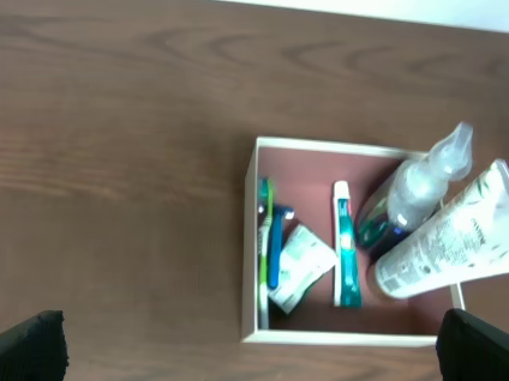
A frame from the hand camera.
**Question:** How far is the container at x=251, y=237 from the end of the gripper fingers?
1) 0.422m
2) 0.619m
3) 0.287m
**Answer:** 3

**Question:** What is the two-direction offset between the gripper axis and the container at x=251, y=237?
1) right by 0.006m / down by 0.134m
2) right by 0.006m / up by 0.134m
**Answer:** 1

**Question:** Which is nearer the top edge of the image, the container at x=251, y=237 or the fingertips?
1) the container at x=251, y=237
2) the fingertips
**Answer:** 1

